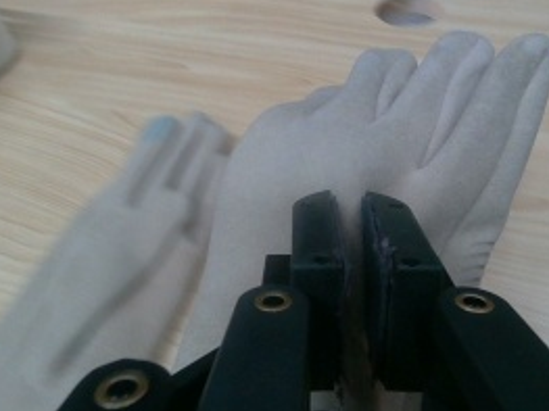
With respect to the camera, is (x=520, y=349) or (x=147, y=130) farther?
(x=147, y=130)

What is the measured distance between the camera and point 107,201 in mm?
257

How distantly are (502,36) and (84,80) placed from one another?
11.95 inches

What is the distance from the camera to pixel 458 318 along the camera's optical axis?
66 millimetres

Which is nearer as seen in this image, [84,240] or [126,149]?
[84,240]

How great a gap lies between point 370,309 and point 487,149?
2.88 inches

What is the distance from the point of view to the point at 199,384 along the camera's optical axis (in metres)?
0.065

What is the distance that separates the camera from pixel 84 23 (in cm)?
40.4

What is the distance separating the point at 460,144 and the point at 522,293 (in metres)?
0.100

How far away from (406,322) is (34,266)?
0.227 metres

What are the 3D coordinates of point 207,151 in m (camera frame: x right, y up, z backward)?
(-0.037, 0.031, -0.261)

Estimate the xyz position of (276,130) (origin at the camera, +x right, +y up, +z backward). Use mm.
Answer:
(1, 27, -162)

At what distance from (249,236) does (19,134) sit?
25.3cm

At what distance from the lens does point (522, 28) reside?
30.8 cm

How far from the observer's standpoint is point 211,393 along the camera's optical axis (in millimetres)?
53

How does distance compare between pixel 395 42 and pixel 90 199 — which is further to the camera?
pixel 395 42

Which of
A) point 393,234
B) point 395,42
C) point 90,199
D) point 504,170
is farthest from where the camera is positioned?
point 395,42

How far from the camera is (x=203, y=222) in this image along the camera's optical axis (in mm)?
233

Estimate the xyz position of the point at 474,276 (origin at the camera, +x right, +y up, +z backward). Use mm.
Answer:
(65, -23, -142)

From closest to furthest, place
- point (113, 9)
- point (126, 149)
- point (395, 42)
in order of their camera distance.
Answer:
point (126, 149)
point (395, 42)
point (113, 9)

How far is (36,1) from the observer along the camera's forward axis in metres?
0.445

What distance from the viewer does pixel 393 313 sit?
76mm

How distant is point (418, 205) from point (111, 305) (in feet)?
0.530
